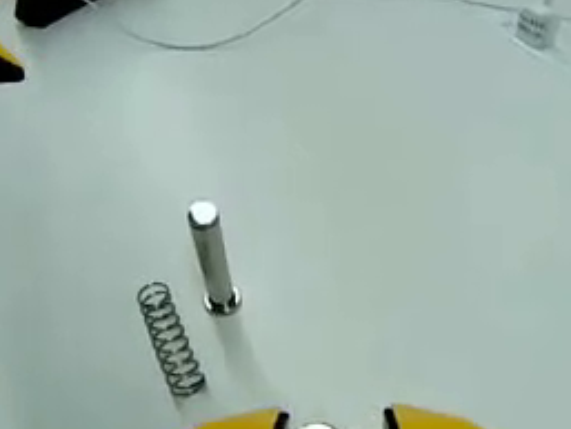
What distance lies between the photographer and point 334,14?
1.462ft

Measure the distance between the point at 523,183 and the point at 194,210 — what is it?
0.662 ft

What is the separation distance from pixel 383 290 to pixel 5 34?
1.747ft

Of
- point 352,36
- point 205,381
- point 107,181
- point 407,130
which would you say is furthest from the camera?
point 352,36

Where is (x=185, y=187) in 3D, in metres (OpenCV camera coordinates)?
(-0.058, -0.015, 0.268)

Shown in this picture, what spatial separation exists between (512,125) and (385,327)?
19.6 cm

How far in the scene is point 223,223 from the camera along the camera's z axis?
0.248m

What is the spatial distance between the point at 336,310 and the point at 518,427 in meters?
0.097

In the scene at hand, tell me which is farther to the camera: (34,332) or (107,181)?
(107,181)

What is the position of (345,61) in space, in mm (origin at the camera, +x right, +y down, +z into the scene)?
(48, -127, 370)

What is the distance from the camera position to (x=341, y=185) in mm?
265

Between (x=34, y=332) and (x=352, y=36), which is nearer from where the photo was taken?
(x=34, y=332)

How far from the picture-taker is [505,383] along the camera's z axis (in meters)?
0.176

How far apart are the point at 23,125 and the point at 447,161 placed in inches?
12.39

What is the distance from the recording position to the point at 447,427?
88 mm

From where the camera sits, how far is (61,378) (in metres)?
0.184

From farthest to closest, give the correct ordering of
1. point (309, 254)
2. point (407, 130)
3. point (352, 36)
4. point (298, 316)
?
1. point (352, 36)
2. point (407, 130)
3. point (309, 254)
4. point (298, 316)

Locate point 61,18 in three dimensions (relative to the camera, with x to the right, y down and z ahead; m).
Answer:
(-0.277, -0.228, 0.483)

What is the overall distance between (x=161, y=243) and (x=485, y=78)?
0.287 metres

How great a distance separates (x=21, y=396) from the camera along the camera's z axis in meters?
0.176

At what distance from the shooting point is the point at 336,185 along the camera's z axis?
26.6 centimetres

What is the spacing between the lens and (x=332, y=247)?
0.769ft

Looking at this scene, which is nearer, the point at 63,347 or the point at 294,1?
the point at 63,347
